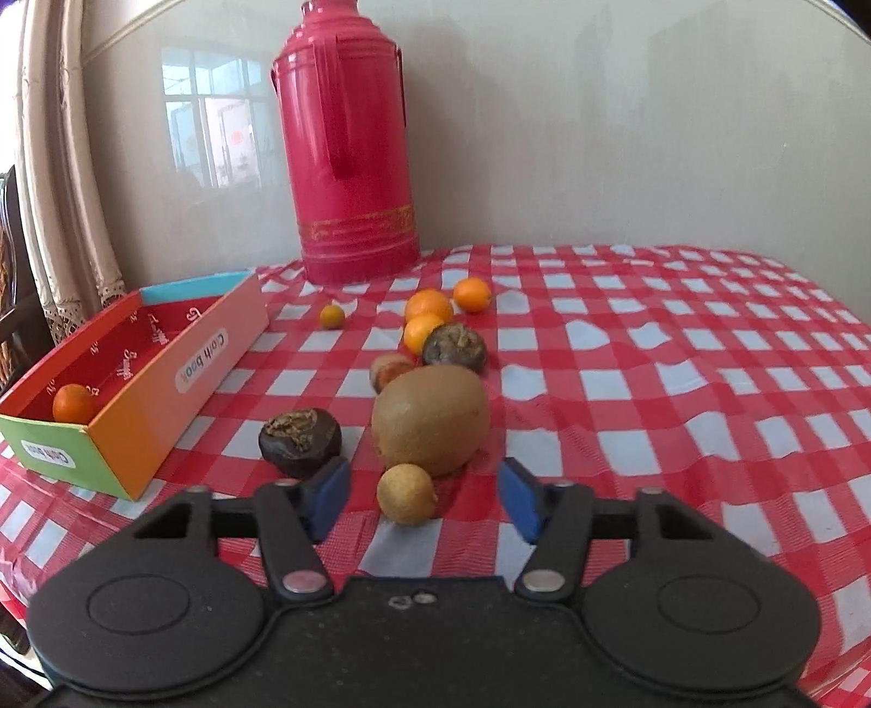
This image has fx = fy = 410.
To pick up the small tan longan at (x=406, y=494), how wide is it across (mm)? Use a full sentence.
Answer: The estimated width of the small tan longan at (x=406, y=494) is 25 millimeters.
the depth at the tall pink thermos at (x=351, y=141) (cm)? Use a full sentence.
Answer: In camera coordinates, the tall pink thermos at (x=351, y=141) has a depth of 37 centimeters.
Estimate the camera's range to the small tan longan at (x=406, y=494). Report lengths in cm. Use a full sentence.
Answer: The distance from the camera to the small tan longan at (x=406, y=494) is 16 centimeters.
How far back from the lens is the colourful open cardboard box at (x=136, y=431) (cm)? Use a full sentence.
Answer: Measured from the camera, the colourful open cardboard box at (x=136, y=431) is 19 centimeters away.
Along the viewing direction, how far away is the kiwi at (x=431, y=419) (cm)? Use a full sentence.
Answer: Seen from the camera, the kiwi at (x=431, y=419) lies at a depth of 18 centimeters.
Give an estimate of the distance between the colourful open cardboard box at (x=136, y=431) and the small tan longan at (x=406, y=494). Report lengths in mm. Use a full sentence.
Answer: The distance from the colourful open cardboard box at (x=136, y=431) to the small tan longan at (x=406, y=494) is 166 millimeters.
